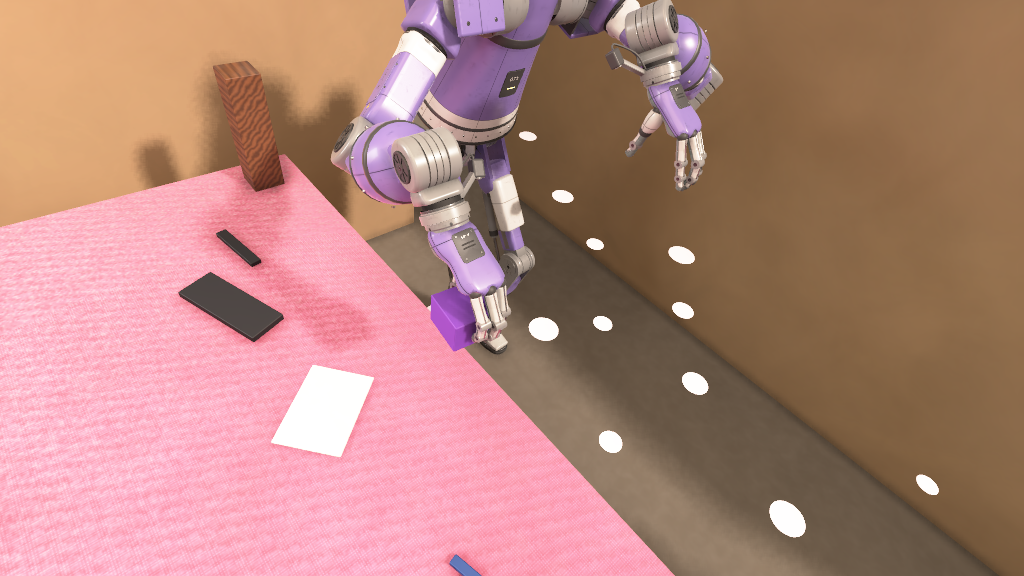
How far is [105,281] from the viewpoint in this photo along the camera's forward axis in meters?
0.95

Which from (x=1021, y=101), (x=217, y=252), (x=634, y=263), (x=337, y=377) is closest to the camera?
(x=337, y=377)

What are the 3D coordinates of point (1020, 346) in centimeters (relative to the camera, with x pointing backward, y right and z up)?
(-130.0, 131.4, -15.1)

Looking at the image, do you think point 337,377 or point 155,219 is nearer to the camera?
point 337,377

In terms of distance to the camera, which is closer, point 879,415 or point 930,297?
point 930,297

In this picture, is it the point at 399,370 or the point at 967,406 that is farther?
the point at 967,406

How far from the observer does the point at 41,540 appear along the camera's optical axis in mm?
647

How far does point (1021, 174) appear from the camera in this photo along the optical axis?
117.1 cm

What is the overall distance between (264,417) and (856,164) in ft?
5.23

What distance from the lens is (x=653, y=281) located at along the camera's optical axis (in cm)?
216.0

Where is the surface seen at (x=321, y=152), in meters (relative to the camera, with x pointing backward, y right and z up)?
(-1.830, -0.693, 0.493)

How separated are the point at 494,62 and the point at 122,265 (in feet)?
2.79

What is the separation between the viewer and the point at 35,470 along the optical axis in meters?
0.70

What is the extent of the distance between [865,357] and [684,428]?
614 mm

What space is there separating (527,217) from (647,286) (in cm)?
70.4

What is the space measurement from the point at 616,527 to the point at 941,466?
1.45 metres

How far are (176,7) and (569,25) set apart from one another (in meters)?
1.02

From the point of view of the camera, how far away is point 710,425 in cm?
181.2

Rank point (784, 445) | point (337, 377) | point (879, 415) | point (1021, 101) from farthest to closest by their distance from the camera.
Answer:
point (784, 445), point (879, 415), point (1021, 101), point (337, 377)

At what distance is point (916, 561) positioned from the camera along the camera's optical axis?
1565mm

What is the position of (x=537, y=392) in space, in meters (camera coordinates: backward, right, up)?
(-1.812, 0.092, -0.376)

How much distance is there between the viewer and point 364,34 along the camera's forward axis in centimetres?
166.8

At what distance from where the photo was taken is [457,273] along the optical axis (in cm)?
63.2
